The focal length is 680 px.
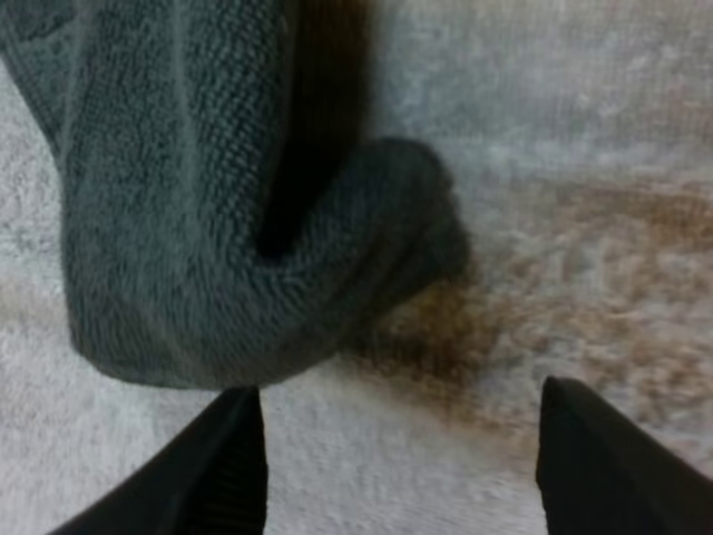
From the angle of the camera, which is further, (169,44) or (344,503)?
(344,503)

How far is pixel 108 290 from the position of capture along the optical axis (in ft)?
0.563

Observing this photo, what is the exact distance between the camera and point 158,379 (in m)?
0.181

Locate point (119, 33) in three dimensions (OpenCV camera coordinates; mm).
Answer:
(-60, -60, 168)

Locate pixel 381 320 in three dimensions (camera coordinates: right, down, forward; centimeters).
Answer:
(0.5, 1.3, 20.8)

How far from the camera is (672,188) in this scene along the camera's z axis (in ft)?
0.582

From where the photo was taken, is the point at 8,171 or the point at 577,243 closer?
the point at 577,243

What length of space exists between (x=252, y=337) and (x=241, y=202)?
1.20 inches

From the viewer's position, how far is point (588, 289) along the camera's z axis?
18.9 centimetres

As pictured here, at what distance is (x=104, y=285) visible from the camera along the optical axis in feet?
0.565

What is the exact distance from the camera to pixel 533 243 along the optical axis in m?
0.191

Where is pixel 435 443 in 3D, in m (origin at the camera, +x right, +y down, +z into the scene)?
(0.022, 0.052, 0.214)

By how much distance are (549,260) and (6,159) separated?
0.670 feet

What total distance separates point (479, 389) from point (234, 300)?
9.1 centimetres

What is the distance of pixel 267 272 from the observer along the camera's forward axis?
14.4 cm

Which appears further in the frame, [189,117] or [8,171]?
[8,171]

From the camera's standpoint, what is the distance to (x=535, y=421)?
0.661 ft

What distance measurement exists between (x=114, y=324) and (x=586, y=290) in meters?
0.126

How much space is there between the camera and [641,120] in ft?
0.582

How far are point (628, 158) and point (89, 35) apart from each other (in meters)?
0.142

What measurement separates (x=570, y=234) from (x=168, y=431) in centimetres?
16.0
